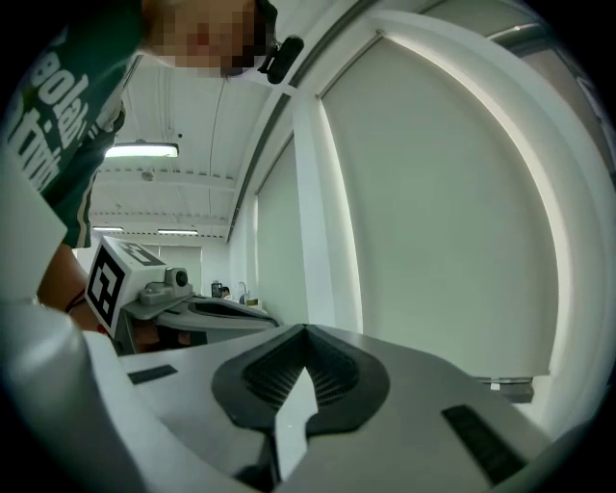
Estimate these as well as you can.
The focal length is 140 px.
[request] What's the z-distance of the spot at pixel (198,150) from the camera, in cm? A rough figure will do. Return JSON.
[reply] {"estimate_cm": 151}
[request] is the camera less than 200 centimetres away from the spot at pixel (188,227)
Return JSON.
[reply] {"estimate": false}
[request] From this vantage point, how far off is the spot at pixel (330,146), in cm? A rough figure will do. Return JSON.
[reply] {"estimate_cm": 82}
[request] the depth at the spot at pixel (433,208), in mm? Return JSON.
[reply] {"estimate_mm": 395}
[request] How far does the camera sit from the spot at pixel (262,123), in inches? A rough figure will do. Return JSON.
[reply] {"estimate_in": 49}
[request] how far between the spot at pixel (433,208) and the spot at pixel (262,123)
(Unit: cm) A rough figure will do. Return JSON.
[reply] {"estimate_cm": 173}
